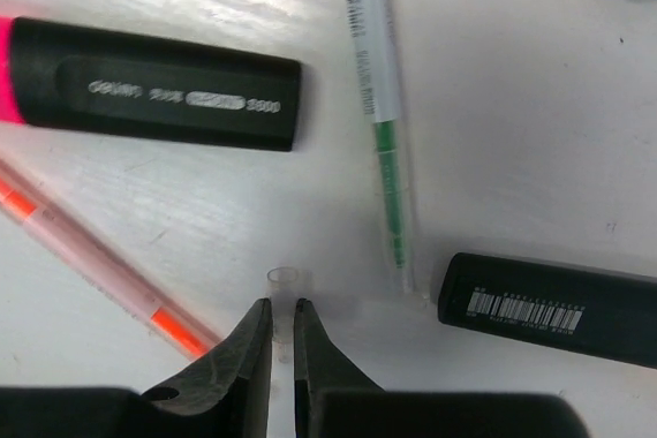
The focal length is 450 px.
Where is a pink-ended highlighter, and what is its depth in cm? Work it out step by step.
Location: (42, 73)
Opposite edges: (100, 131), (115, 31)
Span in pixels = sqrt((115 - 100)**2 + (131 - 31)**2) = 101 px
Actual span ~ 2.5 cm
Depth = focal length * actual span / span in pixels = 450 * 2.5 / 101 = 11.1 cm
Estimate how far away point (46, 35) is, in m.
0.110
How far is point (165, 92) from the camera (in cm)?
11.4
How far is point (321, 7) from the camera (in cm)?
11.6
